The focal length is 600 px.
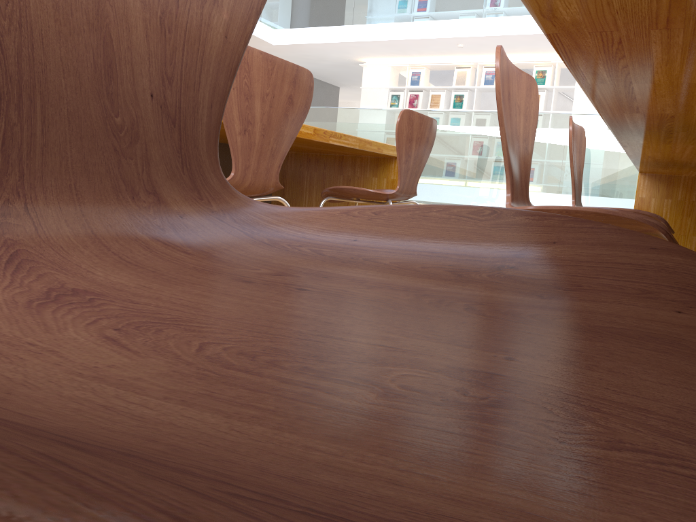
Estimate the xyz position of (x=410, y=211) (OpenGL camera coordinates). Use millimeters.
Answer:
(41, 33, -399)

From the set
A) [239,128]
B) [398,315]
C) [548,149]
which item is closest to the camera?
[398,315]

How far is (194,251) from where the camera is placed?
293mm

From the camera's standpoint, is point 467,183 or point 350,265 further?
point 467,183

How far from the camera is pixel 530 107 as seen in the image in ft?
4.53

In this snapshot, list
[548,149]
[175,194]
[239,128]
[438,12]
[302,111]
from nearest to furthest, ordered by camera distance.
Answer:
[175,194] → [239,128] → [302,111] → [548,149] → [438,12]

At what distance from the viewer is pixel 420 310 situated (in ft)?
0.72

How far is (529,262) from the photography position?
1.06ft

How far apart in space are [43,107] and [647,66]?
0.60m

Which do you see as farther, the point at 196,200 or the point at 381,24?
the point at 381,24

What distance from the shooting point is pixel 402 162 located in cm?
220

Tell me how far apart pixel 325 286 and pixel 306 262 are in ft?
0.19

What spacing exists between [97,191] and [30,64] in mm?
59

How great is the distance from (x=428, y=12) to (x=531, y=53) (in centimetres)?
150

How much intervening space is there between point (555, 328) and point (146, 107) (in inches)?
8.8

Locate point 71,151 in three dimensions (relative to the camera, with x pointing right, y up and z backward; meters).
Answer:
(-0.12, 0.05, -0.27)

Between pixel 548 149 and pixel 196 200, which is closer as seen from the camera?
pixel 196 200

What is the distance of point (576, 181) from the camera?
2087mm

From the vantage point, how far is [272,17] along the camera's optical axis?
8879mm

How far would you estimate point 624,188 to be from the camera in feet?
8.62

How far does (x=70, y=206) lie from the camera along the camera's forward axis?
261 mm

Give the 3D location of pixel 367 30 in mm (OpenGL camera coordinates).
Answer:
(260, 3093, -8080)

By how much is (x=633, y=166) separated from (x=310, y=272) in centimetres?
267
